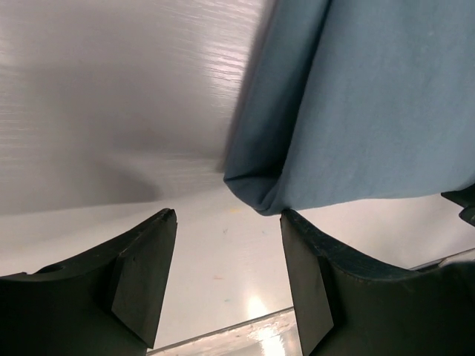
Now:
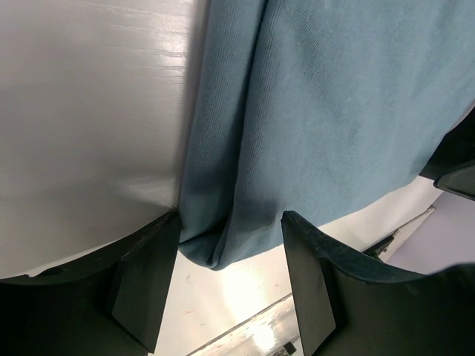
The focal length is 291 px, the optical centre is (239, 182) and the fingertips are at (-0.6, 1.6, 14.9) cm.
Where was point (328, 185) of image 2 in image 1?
[394, 145]
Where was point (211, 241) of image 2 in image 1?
[263, 184]
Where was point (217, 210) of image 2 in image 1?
[271, 151]
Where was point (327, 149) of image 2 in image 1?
[399, 98]
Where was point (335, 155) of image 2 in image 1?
[405, 107]
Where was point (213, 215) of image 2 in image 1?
[266, 155]
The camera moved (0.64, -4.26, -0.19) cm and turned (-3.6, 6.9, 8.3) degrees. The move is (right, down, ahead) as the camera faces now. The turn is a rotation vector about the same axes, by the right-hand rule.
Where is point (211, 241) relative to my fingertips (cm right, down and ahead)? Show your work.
Match in image 1: (263, 184)
Lens distortion: small
With the camera's turn undone = (263, 184) rotated by (3.6, -6.9, -8.3) degrees = (227, 165)
Parallax in y = 165 − 241 = -76 px
Pixels from centre = 165 − 182 = -17 px
Depth = (focal length × move down − pixels from centre × move ahead) / parallax = (291 × (-4.26) − (-17) × (-0.19)) / (-76) = (-1239.66 − 3.23) / (-76) = -1242.89 / (-76) = 16.4 cm
Right of the camera = (x − centre x) × depth / focal length = (211 − 239) × 16.4 / 291 = -1.6 cm
Down from the camera = (y − centre y) × depth / focal length = (241 − 182) × 16.4 / 291 = 3.3 cm
From the fingertips = (right, down, depth) − fingertips = (-1.6, 3.3, 16.4) − (-0.6, 1.6, 14.9) = (-1.0, 1.7, 1.5) cm
Between the fingers? no
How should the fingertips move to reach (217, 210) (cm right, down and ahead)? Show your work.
Match in image 1: (271, 151)
Lens distortion: small
With the camera's turn undone = (271, 151) rotated by (3.6, -6.9, -8.3) degrees = (230, 131)
Parallax in y = 131 − 210 = -79 px
Pixels from centre = 131 − 182 = -51 px
Depth = (focal length × move down − pixels from centre × move ahead) / parallax = (291 × (-4.26) − (-51) × (-0.19)) / (-79) = (-1239.66 − 9.69) / (-79) = -1249.35 / (-79) = 15.8 cm
Right of the camera = (x − centre x) × depth / focal length = (217 − 239) × 15.8 / 291 = -1.2 cm
Down from the camera = (y − centre y) × depth / focal length = (210 − 182) × 15.8 / 291 = 1.5 cm
From the fingertips = (right, down, depth) − fingertips = (-1.2, 1.5, 15.8) − (-0.6, 1.6, 14.9) = (-0.6, -0.1, 0.9) cm
Between the fingers? maybe
